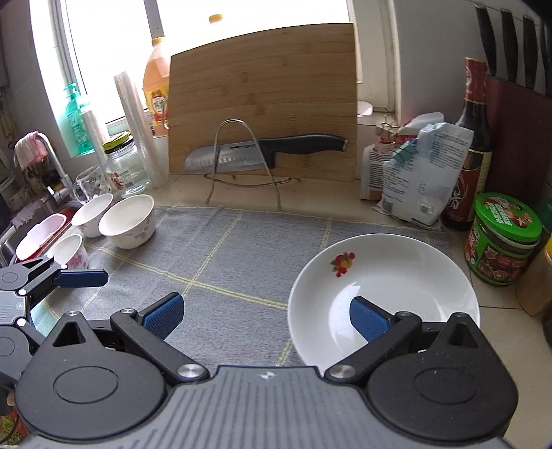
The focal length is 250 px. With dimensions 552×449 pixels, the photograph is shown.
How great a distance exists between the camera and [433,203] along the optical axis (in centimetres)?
28.8

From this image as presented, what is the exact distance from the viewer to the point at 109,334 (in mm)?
75

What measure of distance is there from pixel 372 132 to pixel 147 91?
496mm

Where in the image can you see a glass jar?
(126,166)

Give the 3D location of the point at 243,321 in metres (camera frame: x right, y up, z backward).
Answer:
(-0.025, -0.090, -0.265)

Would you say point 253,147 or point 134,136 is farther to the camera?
point 134,136

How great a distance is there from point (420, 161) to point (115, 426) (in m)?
0.37

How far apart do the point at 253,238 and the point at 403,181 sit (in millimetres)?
228

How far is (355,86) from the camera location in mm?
302

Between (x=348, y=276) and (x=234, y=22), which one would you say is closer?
(x=348, y=276)

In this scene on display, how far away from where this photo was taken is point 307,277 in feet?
0.82

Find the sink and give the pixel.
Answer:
[19, 236]

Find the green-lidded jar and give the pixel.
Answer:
(502,238)

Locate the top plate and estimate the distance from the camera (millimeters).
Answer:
(383, 276), 266 millimeters

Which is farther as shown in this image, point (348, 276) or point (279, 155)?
point (279, 155)

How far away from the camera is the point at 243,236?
37.6 centimetres

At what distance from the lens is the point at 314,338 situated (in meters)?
0.22

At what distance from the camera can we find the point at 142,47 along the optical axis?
1.805 feet

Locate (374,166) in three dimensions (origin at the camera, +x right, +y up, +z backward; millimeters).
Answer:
(163, 105, -359)

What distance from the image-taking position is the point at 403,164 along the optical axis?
0.31 meters

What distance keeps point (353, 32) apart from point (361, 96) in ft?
0.58
